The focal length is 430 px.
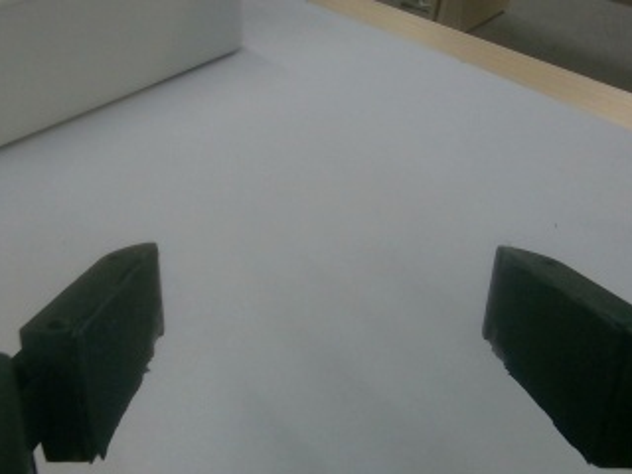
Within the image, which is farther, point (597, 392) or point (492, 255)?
point (492, 255)

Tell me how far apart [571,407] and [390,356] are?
0.135 meters

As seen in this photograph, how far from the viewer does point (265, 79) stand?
1.209 feet

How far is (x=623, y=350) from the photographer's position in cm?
6.8

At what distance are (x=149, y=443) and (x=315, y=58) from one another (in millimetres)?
341

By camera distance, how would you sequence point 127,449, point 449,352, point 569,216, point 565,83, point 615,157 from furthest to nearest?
point 565,83, point 615,157, point 569,216, point 449,352, point 127,449

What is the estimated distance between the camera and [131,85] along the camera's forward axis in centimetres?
33.9

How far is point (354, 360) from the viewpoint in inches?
8.12

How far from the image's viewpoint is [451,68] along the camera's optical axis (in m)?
0.390

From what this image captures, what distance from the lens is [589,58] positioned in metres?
1.800

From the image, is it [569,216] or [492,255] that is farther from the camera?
[569,216]

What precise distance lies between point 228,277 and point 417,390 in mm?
112

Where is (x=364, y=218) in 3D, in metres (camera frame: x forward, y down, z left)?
(0.266, -0.012, -0.029)

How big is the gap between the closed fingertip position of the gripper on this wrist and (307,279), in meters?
0.124

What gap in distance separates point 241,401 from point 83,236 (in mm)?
143

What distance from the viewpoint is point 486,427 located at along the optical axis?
0.189 metres

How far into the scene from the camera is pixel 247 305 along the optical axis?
22.4cm

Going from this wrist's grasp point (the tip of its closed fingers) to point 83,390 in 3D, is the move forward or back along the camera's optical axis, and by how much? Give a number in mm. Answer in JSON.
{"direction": "back", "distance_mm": 50}

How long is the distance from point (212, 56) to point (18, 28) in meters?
0.155

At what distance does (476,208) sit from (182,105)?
236mm

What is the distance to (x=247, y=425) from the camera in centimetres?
18.5

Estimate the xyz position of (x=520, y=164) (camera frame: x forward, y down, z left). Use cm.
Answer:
(30.4, -4.9, -13.9)

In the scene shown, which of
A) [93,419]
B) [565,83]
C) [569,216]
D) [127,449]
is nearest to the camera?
[93,419]

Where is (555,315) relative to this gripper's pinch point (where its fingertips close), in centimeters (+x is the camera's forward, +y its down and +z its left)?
(-3.3, 0.7, -4.3)

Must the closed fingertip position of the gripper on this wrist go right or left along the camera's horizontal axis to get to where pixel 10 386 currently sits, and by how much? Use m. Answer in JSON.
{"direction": "left", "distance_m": 0.041}

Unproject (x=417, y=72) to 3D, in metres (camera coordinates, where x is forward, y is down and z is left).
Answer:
(0.383, -0.145, -0.088)

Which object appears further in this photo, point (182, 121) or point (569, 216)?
point (182, 121)
